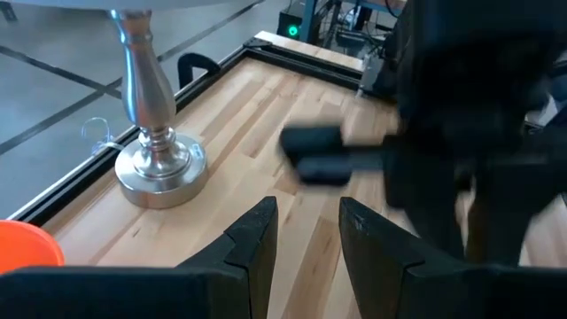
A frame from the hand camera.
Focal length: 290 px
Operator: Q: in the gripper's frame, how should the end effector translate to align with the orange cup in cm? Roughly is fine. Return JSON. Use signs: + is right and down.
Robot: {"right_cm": -24, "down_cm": 10}
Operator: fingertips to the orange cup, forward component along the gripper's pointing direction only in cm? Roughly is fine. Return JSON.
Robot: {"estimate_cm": 11}
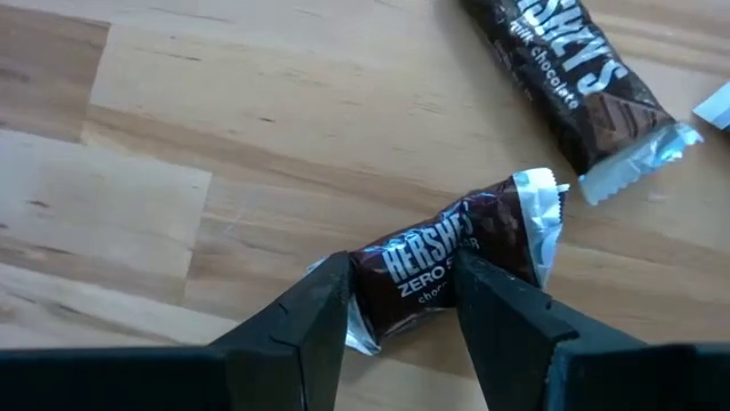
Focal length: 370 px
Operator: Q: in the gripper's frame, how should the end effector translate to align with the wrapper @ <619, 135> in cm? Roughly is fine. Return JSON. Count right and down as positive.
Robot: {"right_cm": 5, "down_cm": -4}
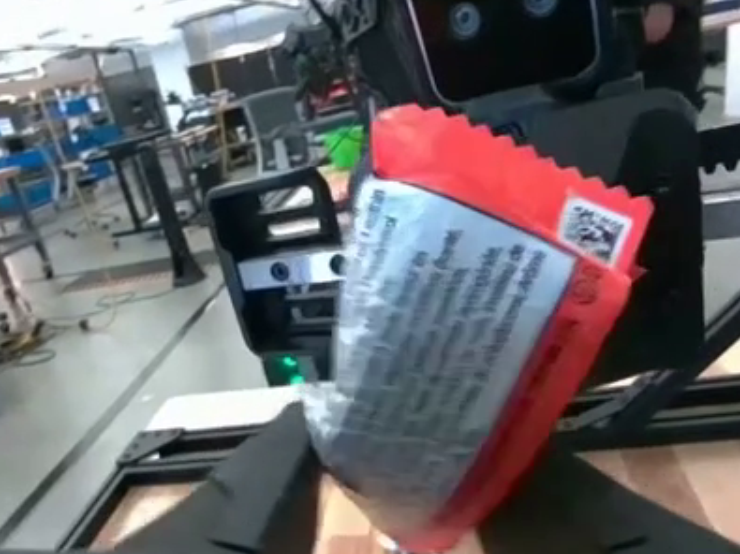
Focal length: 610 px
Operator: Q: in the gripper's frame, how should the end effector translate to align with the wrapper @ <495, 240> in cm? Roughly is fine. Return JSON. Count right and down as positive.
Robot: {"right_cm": 1, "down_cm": -4}
